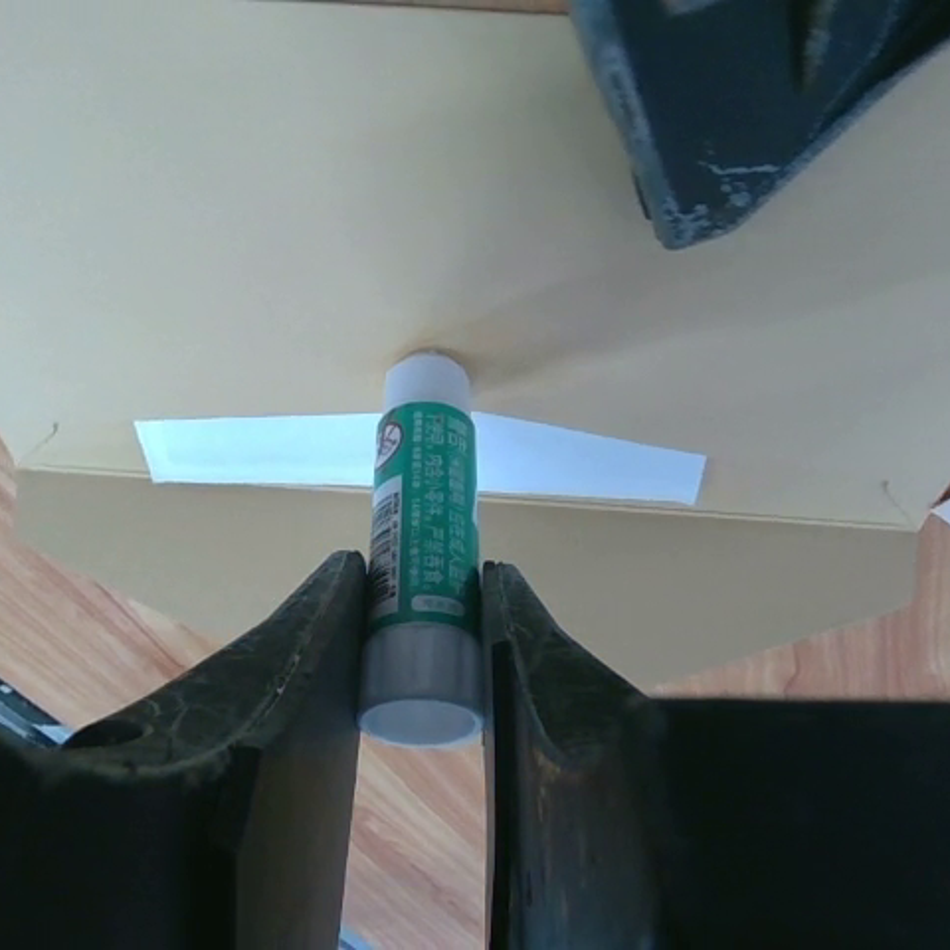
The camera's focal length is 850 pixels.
From the image, the width of the glue stick at [420, 658] is estimated at 18 mm.
